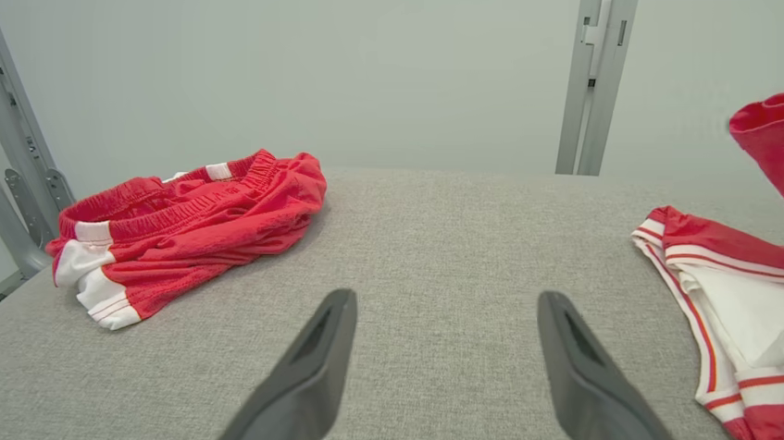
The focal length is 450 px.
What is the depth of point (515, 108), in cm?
76.7
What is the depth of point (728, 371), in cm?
24.0
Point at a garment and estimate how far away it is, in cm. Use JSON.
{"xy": [155, 236], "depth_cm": 30.9}
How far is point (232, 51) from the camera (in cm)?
75.1
